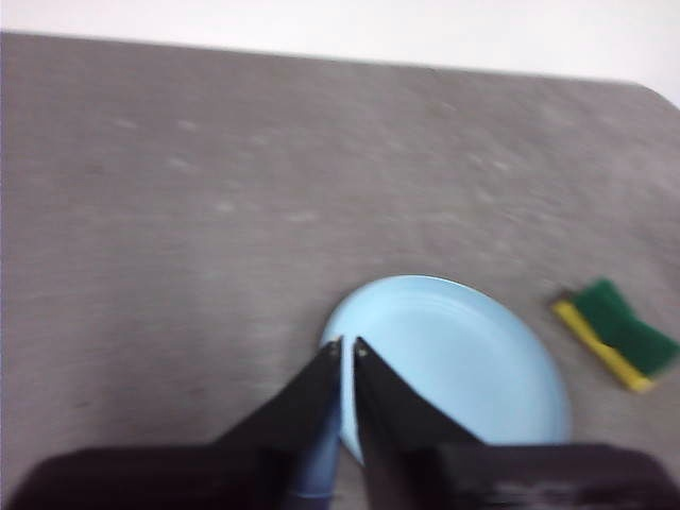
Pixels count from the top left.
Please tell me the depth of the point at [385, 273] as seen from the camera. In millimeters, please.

471 mm, roughly.

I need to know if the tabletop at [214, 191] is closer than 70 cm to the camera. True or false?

true

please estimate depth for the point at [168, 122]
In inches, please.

That's 21.5 in.

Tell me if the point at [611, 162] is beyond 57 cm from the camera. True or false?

true

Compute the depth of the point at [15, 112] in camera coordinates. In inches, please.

19.5 in.

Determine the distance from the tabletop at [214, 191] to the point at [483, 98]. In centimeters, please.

I get 51.4 cm.

